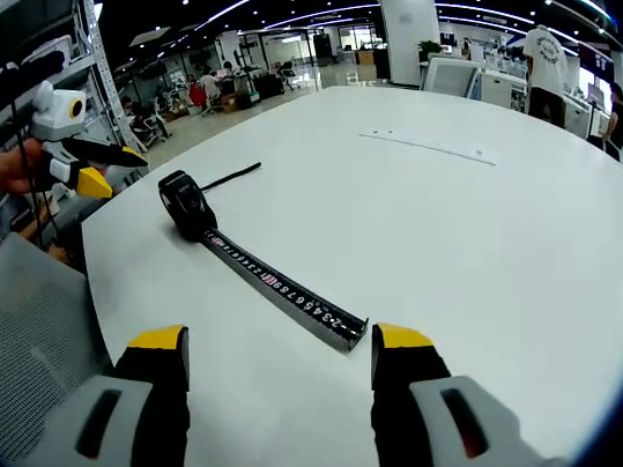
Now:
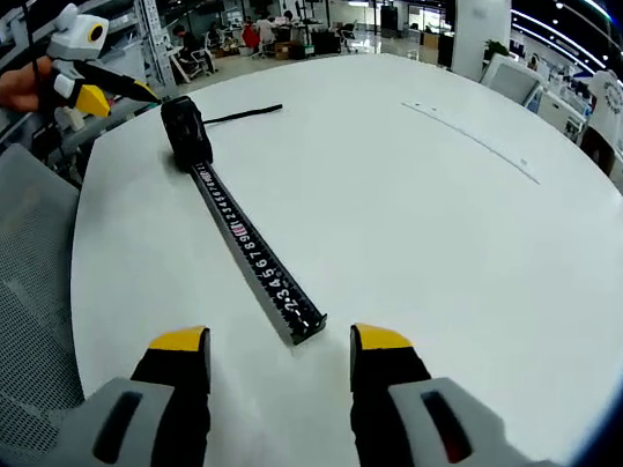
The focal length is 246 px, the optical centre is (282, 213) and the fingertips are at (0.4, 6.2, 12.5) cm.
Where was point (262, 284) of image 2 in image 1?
[309, 315]
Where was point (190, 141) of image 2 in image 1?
[194, 213]
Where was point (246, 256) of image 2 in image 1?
[286, 298]
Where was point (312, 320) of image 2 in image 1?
[358, 328]
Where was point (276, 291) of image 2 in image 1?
[321, 317]
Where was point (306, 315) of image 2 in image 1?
[351, 326]
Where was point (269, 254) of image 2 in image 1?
[304, 292]
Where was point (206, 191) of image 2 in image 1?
[225, 254]
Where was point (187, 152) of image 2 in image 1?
[192, 222]
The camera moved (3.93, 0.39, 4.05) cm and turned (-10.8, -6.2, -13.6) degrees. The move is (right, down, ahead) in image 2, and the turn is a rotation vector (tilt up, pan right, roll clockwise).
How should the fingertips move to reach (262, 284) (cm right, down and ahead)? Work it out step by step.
In image 1: (309, 315)
Lens distortion: small
With the camera's turn undone = (309, 315) rotated by (10.8, 6.2, 13.6) degrees = (315, 272)
Disparity in x = 315 - 262 = 53 px
Pixels from centre = 315 - 282 = 33 px
Depth = (focal length * move right - pixels from centre * move ahead) / disparity = (246 * 3.93 - 33 * 4.05) / 53 = (966.78 - 133.65) / 53 = 833.13 / 53 = 15.7 cm
Right of the camera ~ -1.3 cm
Down from the camera ~ 4.7 cm
From the fingertips = (right, down, depth) - fingertips = (-1.3, 4.7, 15.7) - (0.4, 6.2, 12.5) = (-1.7, -1.5, 3.2) cm
Between the fingers? no
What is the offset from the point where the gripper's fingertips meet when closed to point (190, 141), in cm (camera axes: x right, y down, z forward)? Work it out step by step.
In image 1: (194, 213)
Lens distortion: too large to triangulate
Depth by eye ~ 26.7 cm
Right of the camera ~ -10.9 cm
Down from the camera ~ -8.5 cm
From the fingertips = (right, down, depth) - fingertips = (-10.9, -8.5, 26.7) - (0.4, 6.2, 12.5) = (-11.3, -14.7, 14.2) cm
Between the fingers? no
